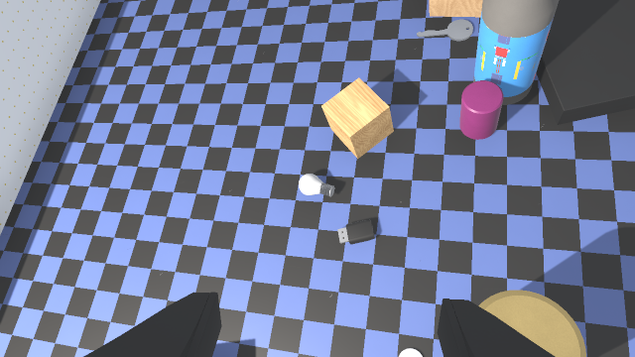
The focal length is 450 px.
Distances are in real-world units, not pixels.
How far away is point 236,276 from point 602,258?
33.5 centimetres

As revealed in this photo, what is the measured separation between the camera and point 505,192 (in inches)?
16.74

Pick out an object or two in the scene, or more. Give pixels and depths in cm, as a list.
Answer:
- bottle [512, 44]: 37.7 cm
- key [452, 31]: 50.8 cm
- cylinder [480, 109]: 40.8 cm
- bulb [315, 185]: 45.5 cm
- plug [356, 232]: 43.4 cm
- can [538, 321]: 26.8 cm

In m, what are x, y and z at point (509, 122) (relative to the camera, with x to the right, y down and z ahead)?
(0.193, -0.056, 0.452)

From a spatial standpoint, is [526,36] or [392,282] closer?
[526,36]

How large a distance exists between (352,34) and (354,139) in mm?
171

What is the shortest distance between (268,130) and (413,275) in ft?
0.752

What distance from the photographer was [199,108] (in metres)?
0.556

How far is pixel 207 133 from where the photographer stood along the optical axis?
1.766 ft

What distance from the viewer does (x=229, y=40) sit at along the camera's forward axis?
1.937 feet

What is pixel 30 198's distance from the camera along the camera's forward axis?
0.565 m

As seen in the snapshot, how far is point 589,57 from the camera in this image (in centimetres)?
43.0

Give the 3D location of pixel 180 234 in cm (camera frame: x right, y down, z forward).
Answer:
(-15.0, 6.1, 49.2)

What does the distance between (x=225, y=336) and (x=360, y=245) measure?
0.157 metres

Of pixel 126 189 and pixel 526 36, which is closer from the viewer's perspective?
pixel 526 36

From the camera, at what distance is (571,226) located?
1.310ft

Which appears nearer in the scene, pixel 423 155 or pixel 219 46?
pixel 423 155

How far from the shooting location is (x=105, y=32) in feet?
2.155
